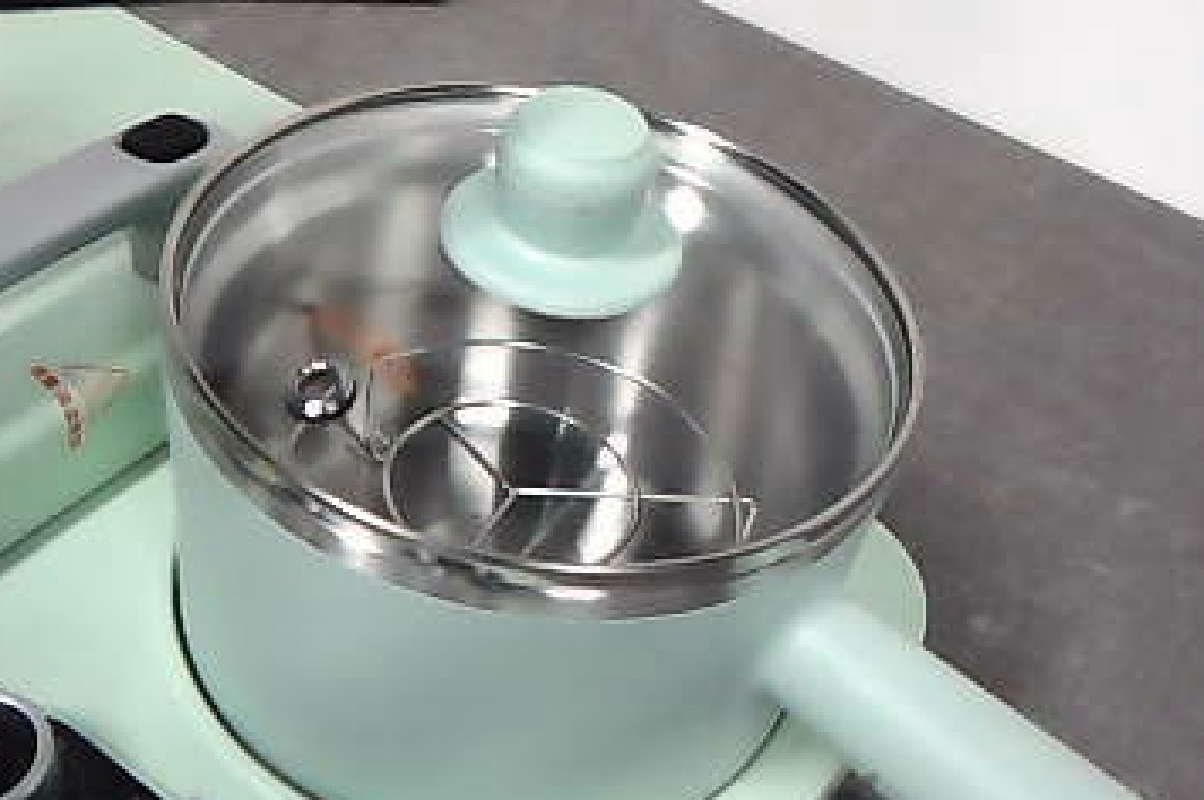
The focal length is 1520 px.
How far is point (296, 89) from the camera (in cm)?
64.0
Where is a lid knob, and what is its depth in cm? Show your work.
Location: (554, 232)
Endpoints: (510, 300), (650, 125)
Apparent span = √((650 − 510)² + (300 − 125)²) = 224 px
Real span ≈ 4.3 cm
Distance from the camera = focal length × real span / apparent span = 1520 × 4.3 / 224 = 29.2 cm
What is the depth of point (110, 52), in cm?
47.2
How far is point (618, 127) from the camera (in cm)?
29.3
